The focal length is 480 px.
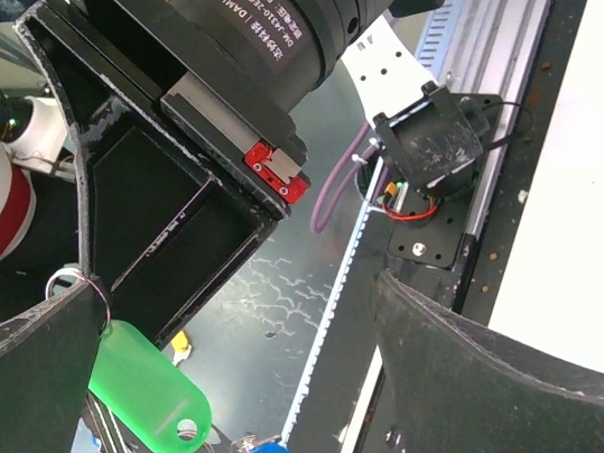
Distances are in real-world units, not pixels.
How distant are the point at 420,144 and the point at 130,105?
322mm

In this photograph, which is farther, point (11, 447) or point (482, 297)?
point (482, 297)

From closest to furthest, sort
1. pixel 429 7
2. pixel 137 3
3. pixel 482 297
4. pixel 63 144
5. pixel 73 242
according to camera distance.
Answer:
pixel 137 3
pixel 429 7
pixel 482 297
pixel 63 144
pixel 73 242

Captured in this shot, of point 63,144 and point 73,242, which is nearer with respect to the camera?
point 63,144

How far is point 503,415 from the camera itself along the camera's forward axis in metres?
0.08

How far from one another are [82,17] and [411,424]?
0.14 m

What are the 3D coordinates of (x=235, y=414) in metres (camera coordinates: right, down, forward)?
(-0.079, 0.223, 0.565)

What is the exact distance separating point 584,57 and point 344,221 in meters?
0.30

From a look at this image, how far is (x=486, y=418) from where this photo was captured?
0.09 metres

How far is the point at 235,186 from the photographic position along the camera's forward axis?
5.63 inches

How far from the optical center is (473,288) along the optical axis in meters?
0.51

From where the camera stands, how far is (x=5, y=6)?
17.0 cm

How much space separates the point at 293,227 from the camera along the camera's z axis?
61.6 cm

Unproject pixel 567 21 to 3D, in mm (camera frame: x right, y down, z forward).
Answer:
(286, -223, 563)

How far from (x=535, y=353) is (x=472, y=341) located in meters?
0.01

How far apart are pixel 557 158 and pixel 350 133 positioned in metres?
0.23

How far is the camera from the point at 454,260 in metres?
0.51

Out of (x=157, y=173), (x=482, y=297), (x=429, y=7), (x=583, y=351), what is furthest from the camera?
(x=482, y=297)

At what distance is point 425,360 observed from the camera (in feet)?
0.36

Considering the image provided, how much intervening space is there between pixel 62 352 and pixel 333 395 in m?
0.45

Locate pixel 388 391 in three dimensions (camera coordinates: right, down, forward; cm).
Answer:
(8.6, 16.8, 50.3)

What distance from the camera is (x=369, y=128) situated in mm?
615

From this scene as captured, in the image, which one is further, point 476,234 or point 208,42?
point 476,234
